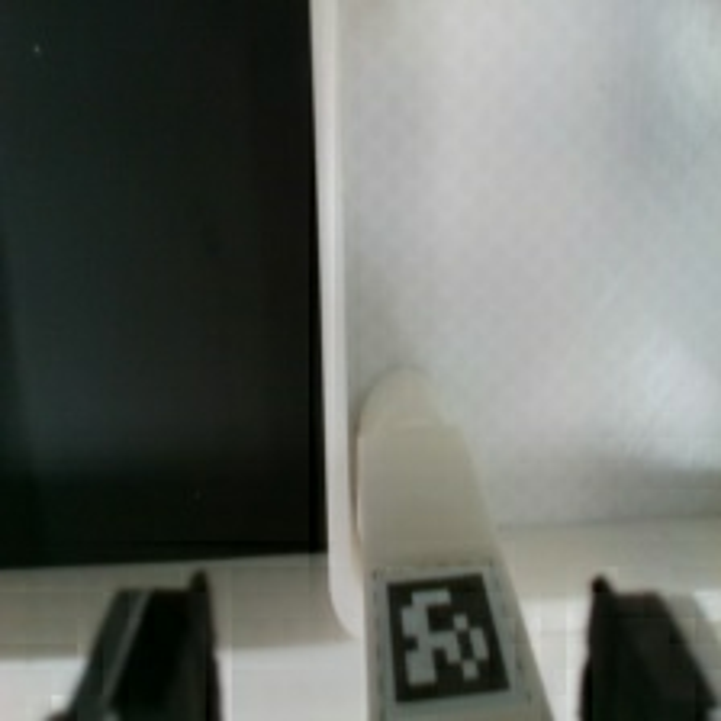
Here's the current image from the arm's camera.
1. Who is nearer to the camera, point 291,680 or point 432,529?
point 432,529
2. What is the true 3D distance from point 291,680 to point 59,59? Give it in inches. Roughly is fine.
5in
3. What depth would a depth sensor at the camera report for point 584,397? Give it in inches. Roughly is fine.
7in
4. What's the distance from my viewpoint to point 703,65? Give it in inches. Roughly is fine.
6in
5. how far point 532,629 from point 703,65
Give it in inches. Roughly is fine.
4in
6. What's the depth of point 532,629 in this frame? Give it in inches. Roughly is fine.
6in
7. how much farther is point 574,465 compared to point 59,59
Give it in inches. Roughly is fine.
1in
